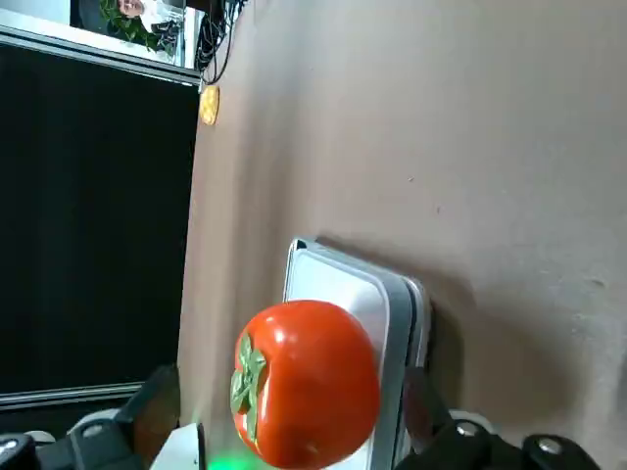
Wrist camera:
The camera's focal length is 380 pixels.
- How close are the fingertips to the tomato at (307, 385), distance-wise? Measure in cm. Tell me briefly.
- Measured from the fingertips, the tomato at (307, 385) is 1.1 cm away.
